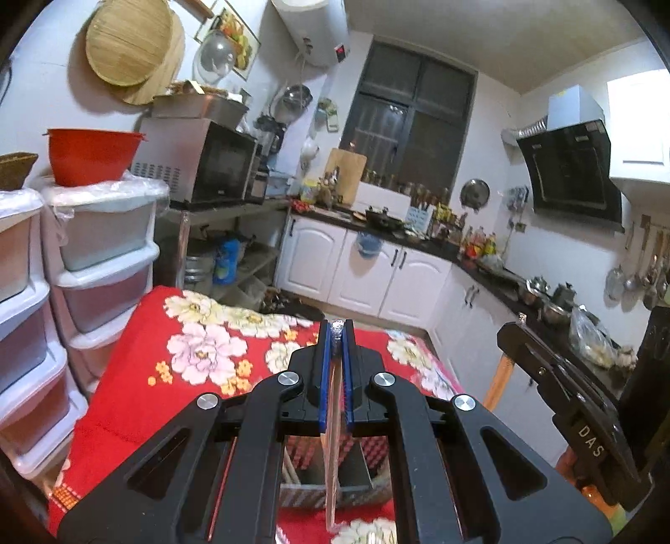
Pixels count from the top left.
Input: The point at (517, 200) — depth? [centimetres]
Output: 178.3 centimetres or so.
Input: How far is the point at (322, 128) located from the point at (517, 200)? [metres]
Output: About 1.856 metres.
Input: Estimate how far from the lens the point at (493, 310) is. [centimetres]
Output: It's about 114.9 centimetres away.
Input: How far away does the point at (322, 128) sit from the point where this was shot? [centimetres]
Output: Close to 206.7 centimetres.
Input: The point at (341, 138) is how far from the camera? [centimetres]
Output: That's 210.4 centimetres.
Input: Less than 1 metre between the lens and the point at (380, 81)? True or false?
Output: False
